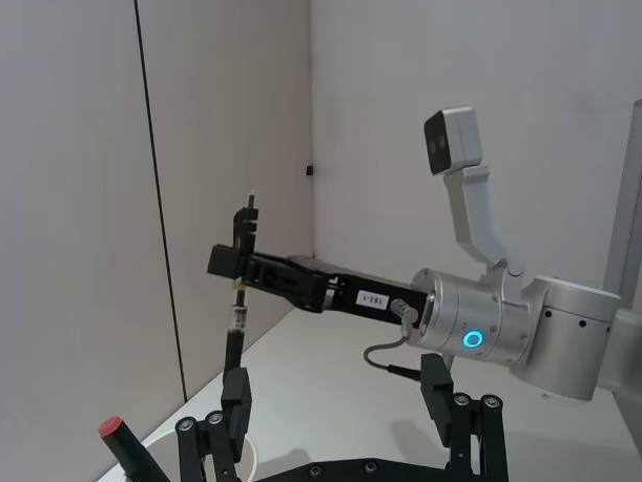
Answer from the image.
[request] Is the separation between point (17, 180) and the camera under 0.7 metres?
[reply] Yep
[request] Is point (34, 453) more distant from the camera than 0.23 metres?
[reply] Yep
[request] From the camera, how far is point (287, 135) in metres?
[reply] 0.709
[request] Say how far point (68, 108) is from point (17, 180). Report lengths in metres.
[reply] 0.077
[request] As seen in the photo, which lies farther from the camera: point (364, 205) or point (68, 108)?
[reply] point (364, 205)
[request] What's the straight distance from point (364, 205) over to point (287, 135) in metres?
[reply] 0.200
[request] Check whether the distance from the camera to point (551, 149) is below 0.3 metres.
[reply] Nope
